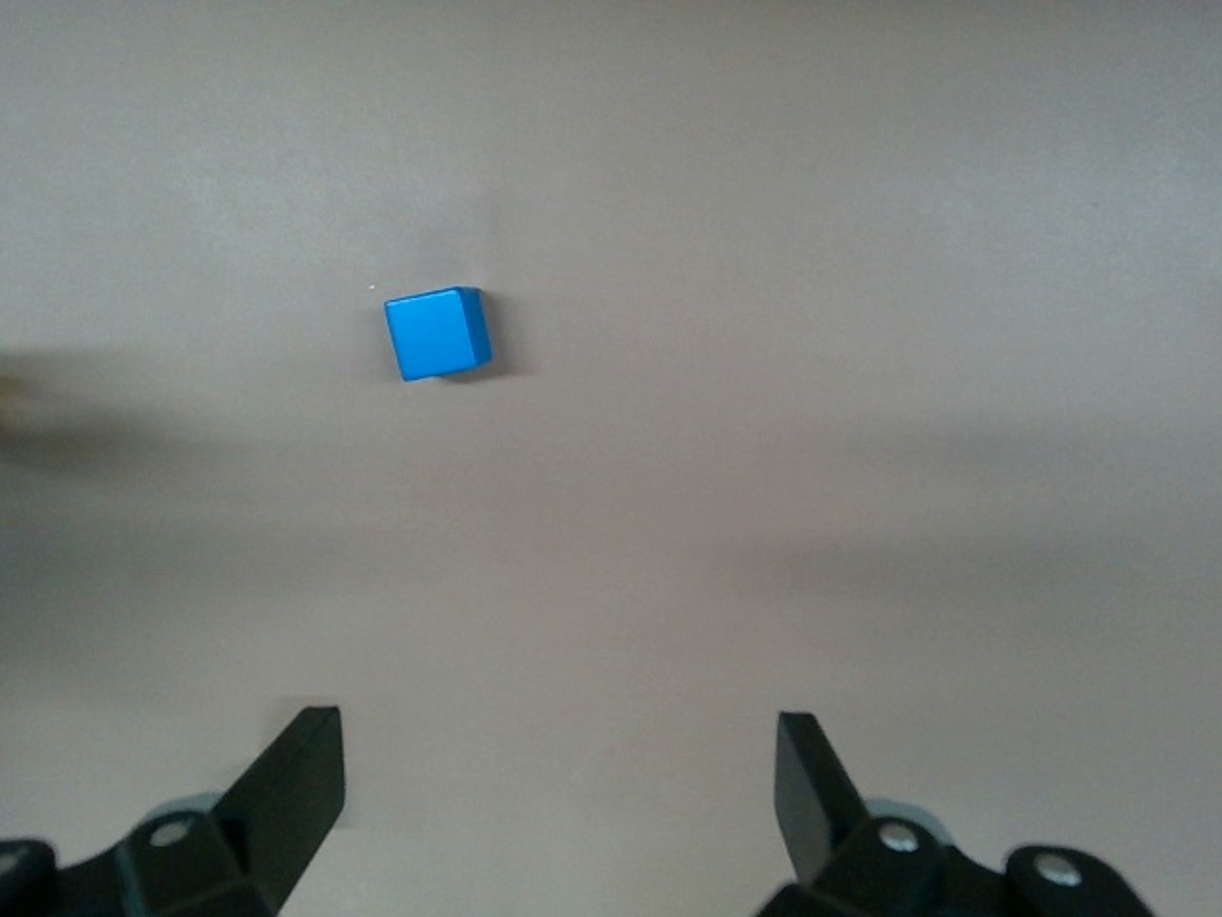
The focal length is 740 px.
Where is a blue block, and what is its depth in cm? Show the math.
Position in the image: (438, 335)
Endpoints: (431, 291), (447, 375)
Apparent size = √((447 − 431)² + (375 − 291)²) = 86 px
Physical size ≈ 5.1 cm
Depth = focal length × physical size ÷ apparent size = 740 × 5.1 ÷ 86 = 43.9 cm
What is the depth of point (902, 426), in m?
0.497
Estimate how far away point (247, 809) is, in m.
0.113
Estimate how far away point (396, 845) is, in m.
0.592
